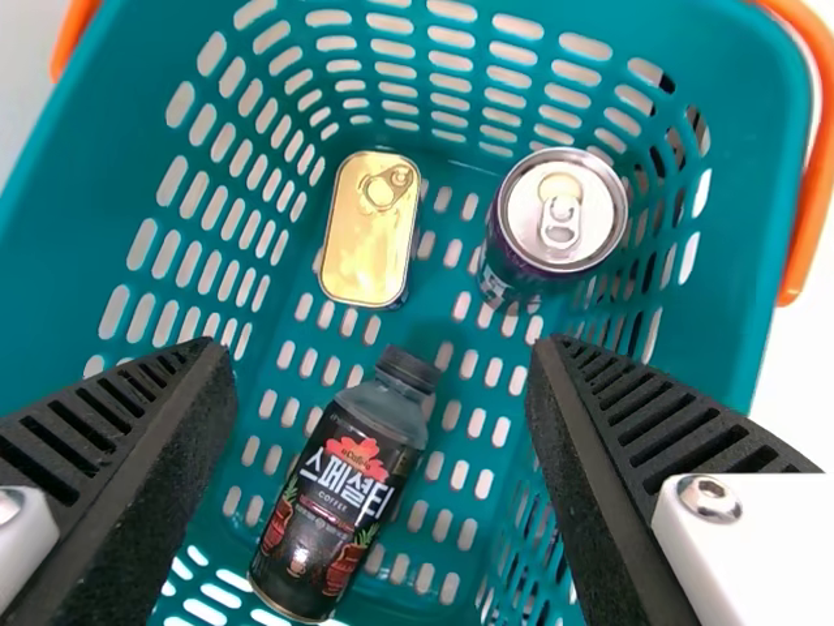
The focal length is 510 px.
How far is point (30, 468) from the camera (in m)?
0.076
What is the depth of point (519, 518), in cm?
29.4
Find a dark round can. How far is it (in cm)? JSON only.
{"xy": [563, 213], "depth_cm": 21.5}
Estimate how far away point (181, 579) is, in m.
0.300
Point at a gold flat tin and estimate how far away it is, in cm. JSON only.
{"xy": [370, 231], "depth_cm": 32.6}
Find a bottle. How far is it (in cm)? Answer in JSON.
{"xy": [342, 489], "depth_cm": 28.6}
